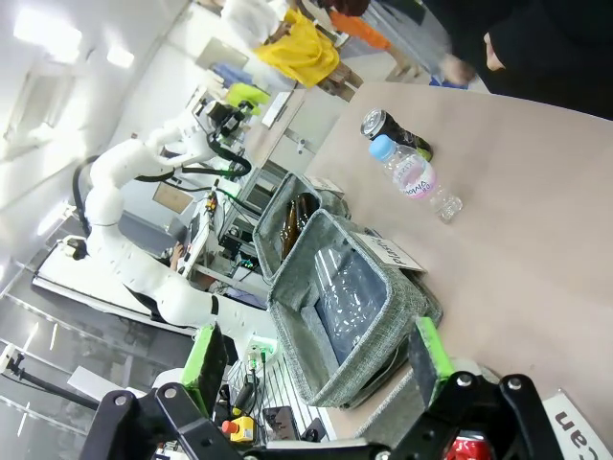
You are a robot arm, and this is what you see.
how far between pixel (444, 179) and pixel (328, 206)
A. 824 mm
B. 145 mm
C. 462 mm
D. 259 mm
D
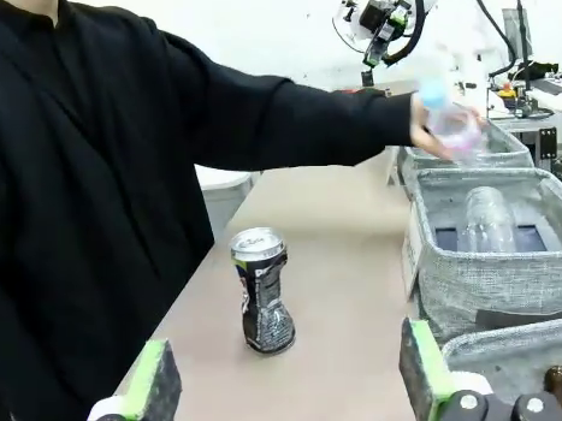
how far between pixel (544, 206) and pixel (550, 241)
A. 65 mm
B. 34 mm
A
